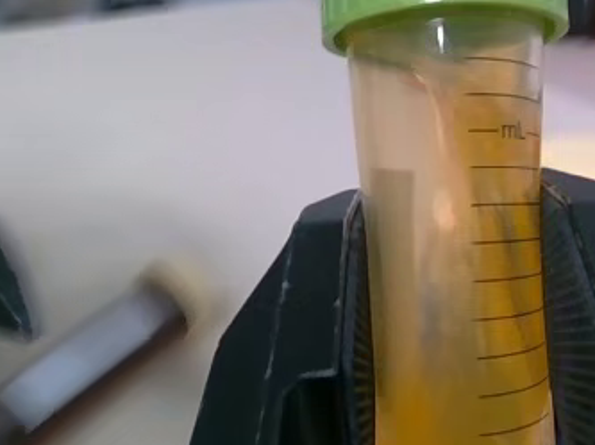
camera-to-pixel 281,347 distance	7 centimeters
pixel 424,358 depth	9 centimeters
farther one between pixel 186,317 and pixel 59,379	pixel 186,317
the dark brown tube @ 77,365 distance from lens	26 centimeters
measured depth of pixel 429,411	9 centimeters
pixel 104,381 depth	27 centimeters
distance the dark brown tube @ 77,365 to pixel 104,306	6 centimeters
dist pixel 104,381 to pixel 59,379	2 centimeters
